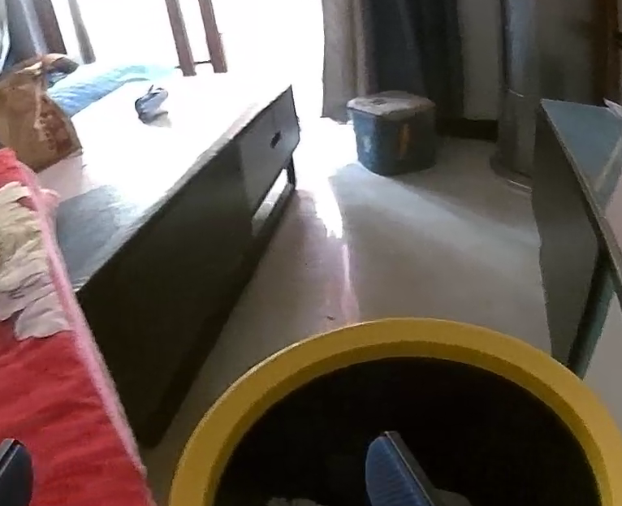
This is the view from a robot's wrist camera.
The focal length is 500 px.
Along the viewing direction, how far away is the point at (456, 174)?
A: 180.4 centimeters B: 124.8 centimeters
-> A
Distance of the point at (584, 257) from the lens?
A: 41.2 centimeters B: 71.9 centimeters
-> B
Verify: the point at (109, 417) has smaller depth from the camera than the point at (232, 2).
A: Yes B: No
-> A
Depth-wise, which is further back, the point at (558, 497) or the point at (358, 58)?
A: the point at (558, 497) B: the point at (358, 58)
-> B
How far does the point at (456, 174) sit from the point at (232, 2)?
A: 347.7 centimeters B: 73.1 centimeters C: 758.6 centimeters D: 159.4 centimeters
-> D
Depth estimate for the point at (274, 317), please.
A: 70.1 centimeters B: 347.4 centimeters C: 119.5 centimeters D: 203.7 centimeters
-> C
Tell me the distance between the point at (584, 257) and the point at (274, 317).
A: 72.9 centimeters B: 179.5 centimeters C: 114.4 centimeters
-> A
Checking: how far is the point at (558, 497) from the point at (358, 58)?
A: 190.1 centimeters B: 118.1 centimeters
-> A
